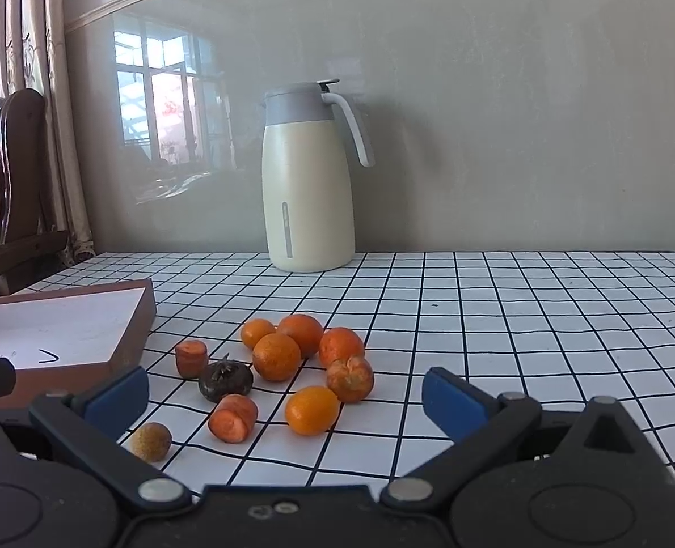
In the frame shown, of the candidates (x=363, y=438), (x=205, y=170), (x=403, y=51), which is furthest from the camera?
(x=205, y=170)

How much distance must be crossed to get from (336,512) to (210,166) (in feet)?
2.510

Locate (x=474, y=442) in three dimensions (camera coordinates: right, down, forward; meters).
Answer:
(0.026, 0.031, 0.072)

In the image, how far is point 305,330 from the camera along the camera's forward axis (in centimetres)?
36.0

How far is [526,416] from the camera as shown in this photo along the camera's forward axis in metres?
0.081

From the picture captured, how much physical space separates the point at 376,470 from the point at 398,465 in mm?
14

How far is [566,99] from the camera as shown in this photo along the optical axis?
0.571m

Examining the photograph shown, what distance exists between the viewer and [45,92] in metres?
0.710

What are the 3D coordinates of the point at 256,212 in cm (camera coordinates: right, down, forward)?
(-14.4, -11.2, 74.8)

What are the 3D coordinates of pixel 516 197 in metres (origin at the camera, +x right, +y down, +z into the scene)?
(0.293, -0.122, 0.638)

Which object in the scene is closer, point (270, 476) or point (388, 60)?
point (270, 476)

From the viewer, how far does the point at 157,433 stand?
0.798 feet

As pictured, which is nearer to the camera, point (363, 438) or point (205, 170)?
point (363, 438)

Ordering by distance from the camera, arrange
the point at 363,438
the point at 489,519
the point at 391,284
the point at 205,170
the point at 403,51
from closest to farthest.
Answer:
the point at 489,519
the point at 363,438
the point at 391,284
the point at 403,51
the point at 205,170

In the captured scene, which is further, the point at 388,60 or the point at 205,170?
the point at 205,170

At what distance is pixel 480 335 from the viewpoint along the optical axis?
39.4 centimetres

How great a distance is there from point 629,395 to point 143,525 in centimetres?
34.3

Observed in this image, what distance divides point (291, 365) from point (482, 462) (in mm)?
277

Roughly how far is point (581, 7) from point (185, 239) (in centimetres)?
85.7

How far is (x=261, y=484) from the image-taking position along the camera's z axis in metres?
0.229

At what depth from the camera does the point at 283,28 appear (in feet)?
2.090

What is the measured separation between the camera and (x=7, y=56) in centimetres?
67.7

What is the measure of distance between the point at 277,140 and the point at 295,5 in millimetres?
279
